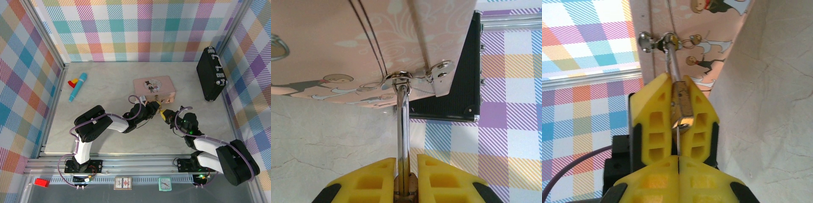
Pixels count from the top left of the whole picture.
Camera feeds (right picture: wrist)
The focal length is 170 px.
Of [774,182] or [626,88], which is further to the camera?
[626,88]

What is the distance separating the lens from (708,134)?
117 millimetres

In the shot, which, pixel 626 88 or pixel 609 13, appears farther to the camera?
pixel 626 88

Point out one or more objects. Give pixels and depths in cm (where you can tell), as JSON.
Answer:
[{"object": "key", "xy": [677, 141]}, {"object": "padlock", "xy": [683, 108], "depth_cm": 9.5}]

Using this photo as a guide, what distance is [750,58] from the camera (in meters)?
0.200

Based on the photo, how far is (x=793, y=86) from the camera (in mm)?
147

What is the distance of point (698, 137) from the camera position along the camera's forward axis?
11.8cm

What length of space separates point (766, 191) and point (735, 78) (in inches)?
6.11

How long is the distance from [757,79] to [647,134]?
152 millimetres

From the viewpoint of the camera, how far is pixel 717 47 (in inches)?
6.34

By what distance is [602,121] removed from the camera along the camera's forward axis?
2.713ft

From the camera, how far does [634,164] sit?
0.343 ft

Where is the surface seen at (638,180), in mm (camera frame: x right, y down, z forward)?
(-15, 31, 66)

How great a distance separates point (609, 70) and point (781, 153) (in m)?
0.863

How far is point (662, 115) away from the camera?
0.352ft

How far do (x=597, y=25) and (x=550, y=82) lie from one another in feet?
1.530

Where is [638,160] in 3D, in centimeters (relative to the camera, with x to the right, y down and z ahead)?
(-2.3, 3.7, 10.5)

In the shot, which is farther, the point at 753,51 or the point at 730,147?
the point at 730,147
